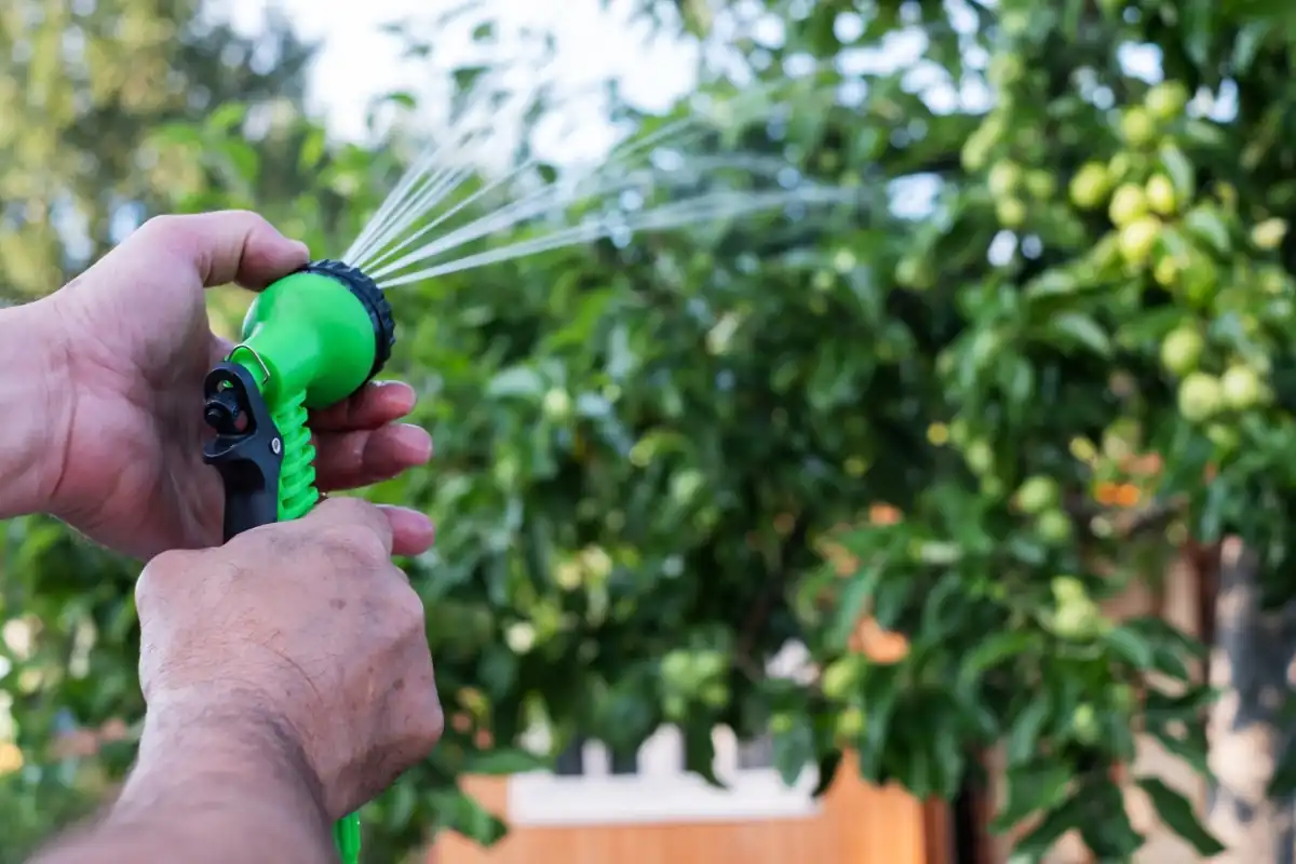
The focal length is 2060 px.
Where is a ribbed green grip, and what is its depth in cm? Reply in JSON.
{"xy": [296, 460], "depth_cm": 78.7}
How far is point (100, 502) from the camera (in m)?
0.867
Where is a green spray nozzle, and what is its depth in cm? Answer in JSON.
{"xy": [316, 335], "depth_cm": 81.1}
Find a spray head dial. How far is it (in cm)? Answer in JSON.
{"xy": [368, 302], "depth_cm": 84.3}
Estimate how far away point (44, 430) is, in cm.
84.2
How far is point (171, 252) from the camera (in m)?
0.879
